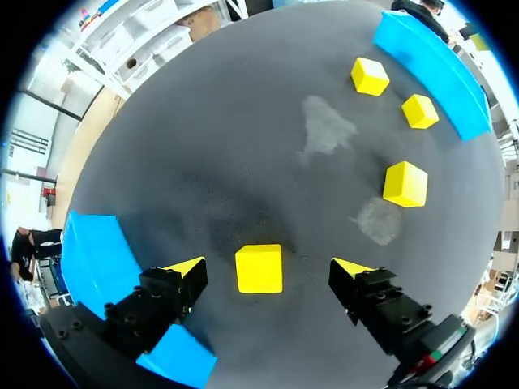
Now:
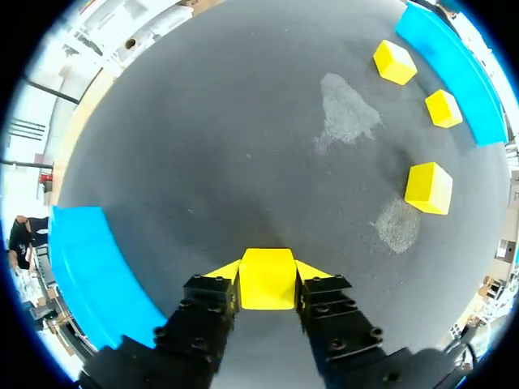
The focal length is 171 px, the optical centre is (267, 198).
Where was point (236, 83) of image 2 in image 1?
[232, 108]
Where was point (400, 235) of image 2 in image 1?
[381, 229]
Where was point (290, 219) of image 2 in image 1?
[281, 219]
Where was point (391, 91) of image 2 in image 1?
[367, 103]
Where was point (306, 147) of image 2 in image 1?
[291, 160]
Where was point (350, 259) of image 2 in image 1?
[336, 253]
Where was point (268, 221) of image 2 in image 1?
[263, 222]
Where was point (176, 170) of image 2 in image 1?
[184, 183]
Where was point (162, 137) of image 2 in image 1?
[171, 155]
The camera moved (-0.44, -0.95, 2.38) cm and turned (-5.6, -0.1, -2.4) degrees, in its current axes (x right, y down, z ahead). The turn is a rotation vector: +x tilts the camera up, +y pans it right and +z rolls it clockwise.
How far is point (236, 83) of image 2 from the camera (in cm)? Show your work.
Match in image 1: (232, 108)
Lens distortion: too large to triangulate
Estimated depth ~ 11.1 cm
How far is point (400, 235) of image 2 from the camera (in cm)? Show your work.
Match in image 1: (381, 229)
Lens distortion: too large to triangulate
Estimated depth ~ 10.4 cm
